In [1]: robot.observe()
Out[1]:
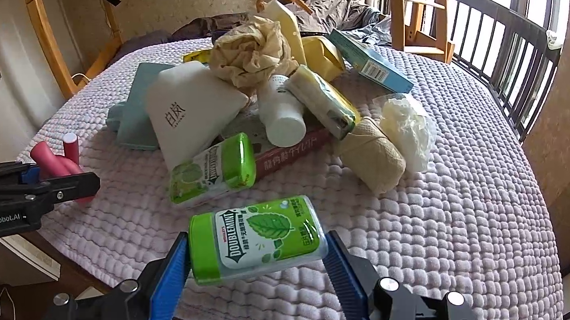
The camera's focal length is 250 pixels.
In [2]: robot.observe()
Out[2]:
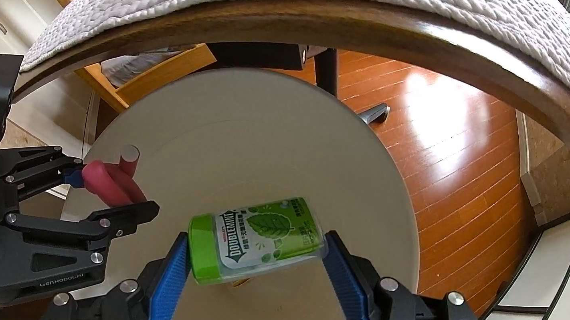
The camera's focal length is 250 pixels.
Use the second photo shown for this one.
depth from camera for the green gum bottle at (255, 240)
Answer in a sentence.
The depth is 4.5 inches.
